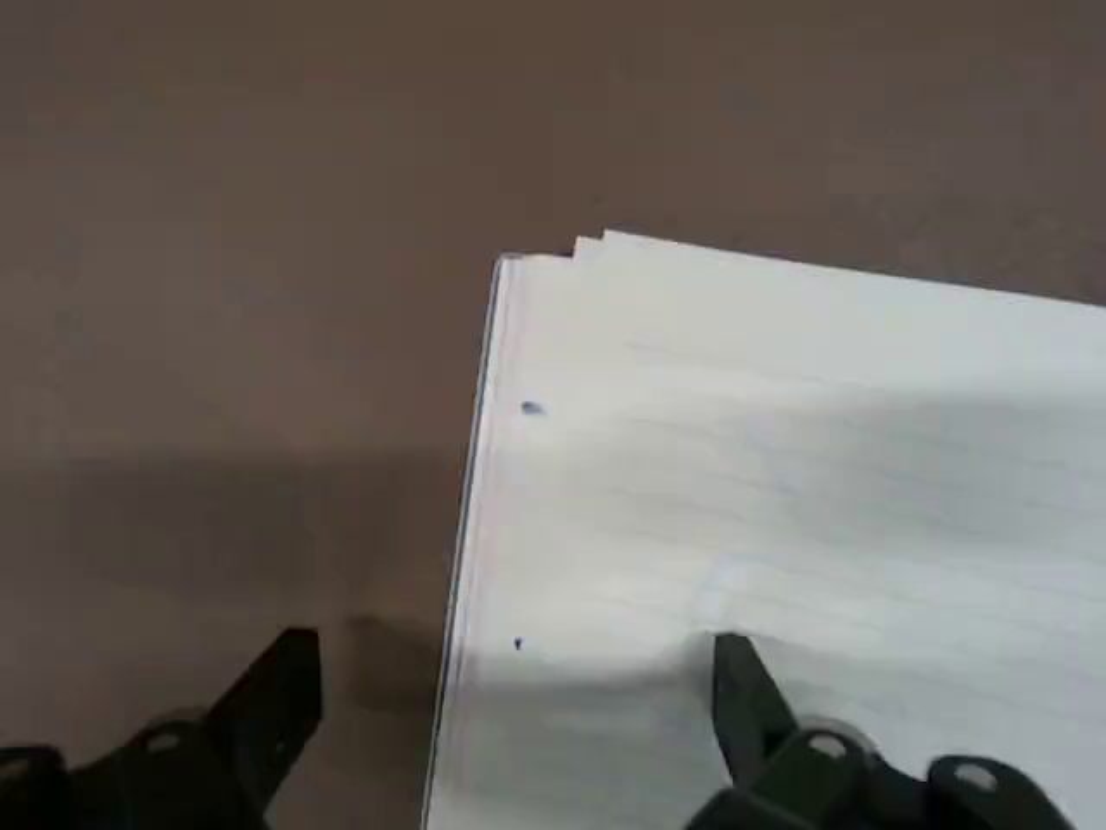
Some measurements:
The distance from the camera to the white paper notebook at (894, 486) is 14.1 cm.
